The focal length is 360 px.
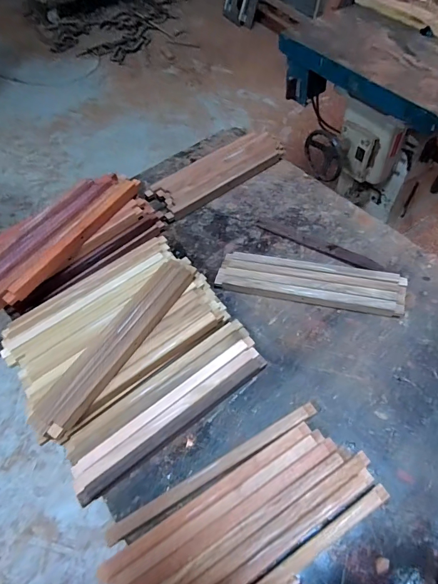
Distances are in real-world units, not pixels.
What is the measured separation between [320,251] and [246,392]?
0.348 metres

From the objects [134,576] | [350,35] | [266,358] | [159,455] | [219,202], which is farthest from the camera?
[350,35]

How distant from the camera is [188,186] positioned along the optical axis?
89.3 cm

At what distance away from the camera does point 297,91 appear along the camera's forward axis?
128.3cm

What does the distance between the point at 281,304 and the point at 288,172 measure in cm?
40.3

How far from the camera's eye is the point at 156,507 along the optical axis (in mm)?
533

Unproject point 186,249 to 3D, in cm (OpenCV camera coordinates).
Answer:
(-7.5, -9.6, 81.9)

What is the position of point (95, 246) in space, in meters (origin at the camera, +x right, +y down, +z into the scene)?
(-0.258, -0.095, 0.752)

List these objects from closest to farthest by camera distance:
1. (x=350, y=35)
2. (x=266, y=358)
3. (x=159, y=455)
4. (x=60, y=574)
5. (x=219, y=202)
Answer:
(x=159, y=455) → (x=266, y=358) → (x=219, y=202) → (x=60, y=574) → (x=350, y=35)

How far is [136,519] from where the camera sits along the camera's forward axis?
1.725 ft

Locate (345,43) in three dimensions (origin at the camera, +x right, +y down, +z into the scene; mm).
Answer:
(412, -809, 1174)

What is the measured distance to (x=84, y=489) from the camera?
0.543 m

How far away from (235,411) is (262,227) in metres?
0.424

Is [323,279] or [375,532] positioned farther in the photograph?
[323,279]

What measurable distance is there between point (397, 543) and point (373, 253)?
20.23 inches

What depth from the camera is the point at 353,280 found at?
707 mm

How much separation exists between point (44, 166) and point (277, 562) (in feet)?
8.465

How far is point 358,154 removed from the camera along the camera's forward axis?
1.297 m

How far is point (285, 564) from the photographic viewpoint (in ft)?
1.593

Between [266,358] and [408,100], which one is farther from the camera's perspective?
[408,100]

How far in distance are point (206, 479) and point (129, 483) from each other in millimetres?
125

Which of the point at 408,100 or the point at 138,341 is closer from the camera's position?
the point at 138,341

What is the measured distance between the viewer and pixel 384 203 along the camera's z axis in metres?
1.494
